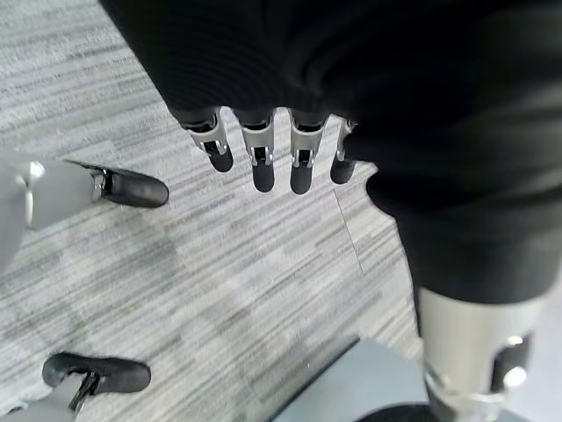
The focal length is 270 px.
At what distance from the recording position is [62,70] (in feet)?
1.424

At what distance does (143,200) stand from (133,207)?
0.075 feet

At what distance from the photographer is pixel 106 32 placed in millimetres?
454

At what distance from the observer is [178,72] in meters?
0.064

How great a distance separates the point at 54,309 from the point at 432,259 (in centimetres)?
59.2

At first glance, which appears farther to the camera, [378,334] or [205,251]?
[378,334]

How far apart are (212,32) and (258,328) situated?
646 mm

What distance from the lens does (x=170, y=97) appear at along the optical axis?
0.076m

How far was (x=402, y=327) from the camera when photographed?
3.034 ft

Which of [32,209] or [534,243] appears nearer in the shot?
[534,243]

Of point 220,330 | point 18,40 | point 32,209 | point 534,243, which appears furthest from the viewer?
point 220,330

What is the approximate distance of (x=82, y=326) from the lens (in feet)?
1.565

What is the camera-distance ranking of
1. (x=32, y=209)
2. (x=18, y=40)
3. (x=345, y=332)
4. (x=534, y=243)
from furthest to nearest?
(x=345, y=332), (x=18, y=40), (x=32, y=209), (x=534, y=243)

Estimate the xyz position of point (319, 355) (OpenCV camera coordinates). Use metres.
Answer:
(0.087, 0.346, 0.738)

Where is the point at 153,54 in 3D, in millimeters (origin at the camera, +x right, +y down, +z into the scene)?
(-28, -37, 59)

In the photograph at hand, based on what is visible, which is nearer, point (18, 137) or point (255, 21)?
point (255, 21)

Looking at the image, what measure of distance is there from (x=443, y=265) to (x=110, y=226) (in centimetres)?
54.7

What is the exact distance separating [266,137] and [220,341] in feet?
1.823

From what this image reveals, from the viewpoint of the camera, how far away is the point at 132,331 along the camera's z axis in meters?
0.512

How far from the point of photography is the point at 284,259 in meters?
0.658

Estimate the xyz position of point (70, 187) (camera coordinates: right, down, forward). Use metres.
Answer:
(-0.277, -0.050, 0.353)

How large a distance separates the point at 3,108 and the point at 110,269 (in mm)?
289

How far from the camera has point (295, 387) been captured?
2.316 feet
